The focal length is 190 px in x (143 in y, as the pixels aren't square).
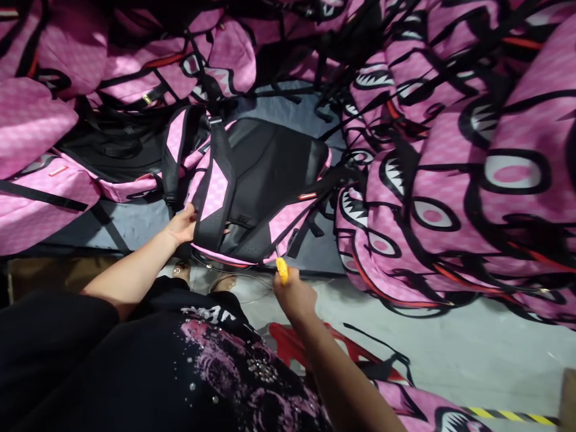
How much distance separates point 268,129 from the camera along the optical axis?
1.679 ft

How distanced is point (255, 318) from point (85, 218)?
1.203 metres

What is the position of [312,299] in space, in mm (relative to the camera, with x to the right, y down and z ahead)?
(42, 222, 439)

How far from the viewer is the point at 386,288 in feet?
1.981

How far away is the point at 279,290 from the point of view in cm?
43.7

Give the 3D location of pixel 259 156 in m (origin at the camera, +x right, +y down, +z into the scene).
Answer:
(-0.070, -0.193, 0.484)

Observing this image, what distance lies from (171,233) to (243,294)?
40.63 inches

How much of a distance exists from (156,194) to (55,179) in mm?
245

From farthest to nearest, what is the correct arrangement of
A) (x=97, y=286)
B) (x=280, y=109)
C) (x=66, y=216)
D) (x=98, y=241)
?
(x=280, y=109), (x=98, y=241), (x=66, y=216), (x=97, y=286)

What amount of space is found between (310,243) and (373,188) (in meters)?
0.255

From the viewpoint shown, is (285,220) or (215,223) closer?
(215,223)

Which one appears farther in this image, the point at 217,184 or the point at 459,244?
the point at 459,244

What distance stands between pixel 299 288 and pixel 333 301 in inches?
48.96

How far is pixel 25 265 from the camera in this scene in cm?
32.7

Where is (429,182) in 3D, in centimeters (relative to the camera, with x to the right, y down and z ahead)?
(26.3, -9.3, 54.5)

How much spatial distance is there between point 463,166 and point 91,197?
813 millimetres

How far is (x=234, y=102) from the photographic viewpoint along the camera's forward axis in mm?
689

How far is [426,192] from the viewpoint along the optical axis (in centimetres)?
53.5

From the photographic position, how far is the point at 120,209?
449 mm

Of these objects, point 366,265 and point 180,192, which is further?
point 366,265

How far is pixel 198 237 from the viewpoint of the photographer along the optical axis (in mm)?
391

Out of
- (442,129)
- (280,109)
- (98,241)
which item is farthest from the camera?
(280,109)

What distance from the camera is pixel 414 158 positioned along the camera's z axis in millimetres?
590
